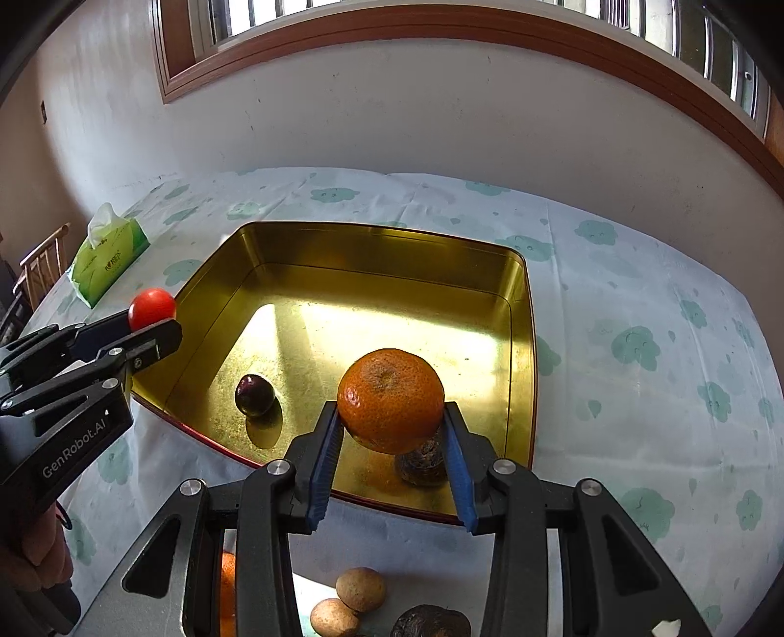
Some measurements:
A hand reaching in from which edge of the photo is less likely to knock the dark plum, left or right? right
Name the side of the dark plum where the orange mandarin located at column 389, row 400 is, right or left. right
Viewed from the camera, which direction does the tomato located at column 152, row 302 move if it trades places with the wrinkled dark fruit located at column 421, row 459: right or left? right
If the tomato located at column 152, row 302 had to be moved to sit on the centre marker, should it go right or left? right
